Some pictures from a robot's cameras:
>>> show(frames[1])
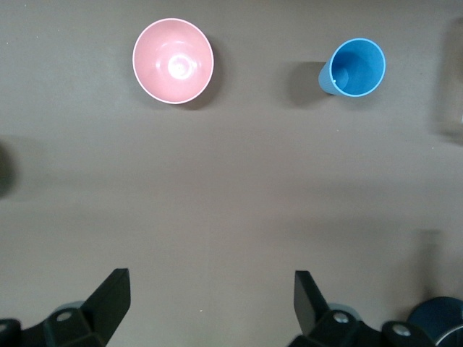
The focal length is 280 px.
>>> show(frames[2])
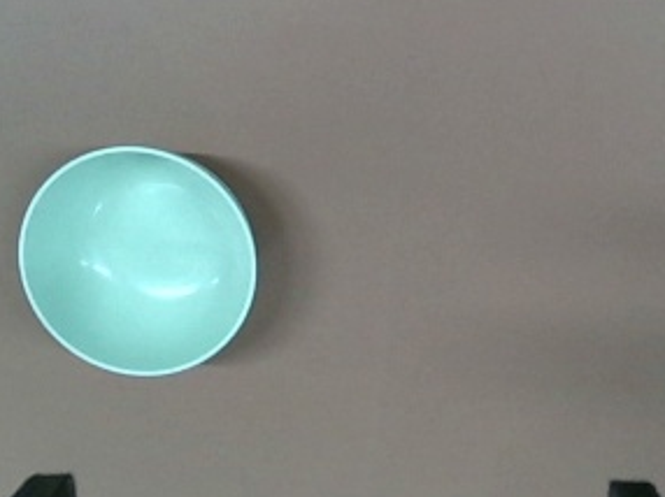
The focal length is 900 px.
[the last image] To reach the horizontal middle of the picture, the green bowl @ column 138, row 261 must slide right.
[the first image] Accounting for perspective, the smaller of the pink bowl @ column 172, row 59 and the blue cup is the blue cup.
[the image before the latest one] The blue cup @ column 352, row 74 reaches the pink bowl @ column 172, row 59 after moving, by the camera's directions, 13 inches left, 1 inch up and 0 inches forward.
